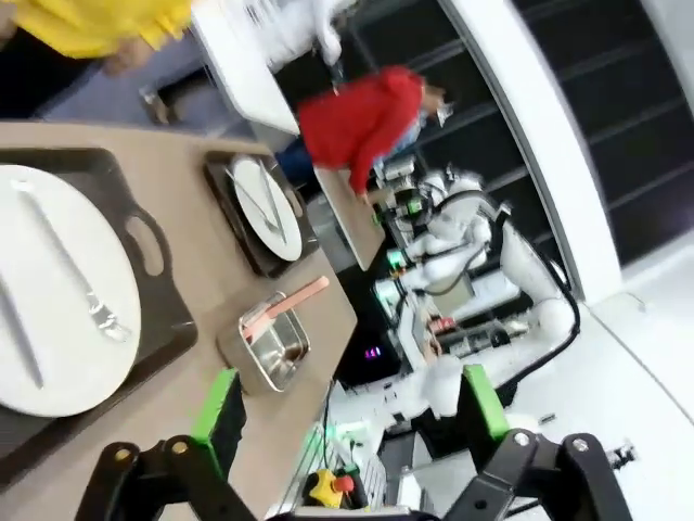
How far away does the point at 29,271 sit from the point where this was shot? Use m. It's about 0.29m away.
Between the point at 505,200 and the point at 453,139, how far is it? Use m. It's about 0.95m.
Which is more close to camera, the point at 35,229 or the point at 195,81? Going with the point at 35,229.
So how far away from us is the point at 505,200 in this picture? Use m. Approximately 4.40m.
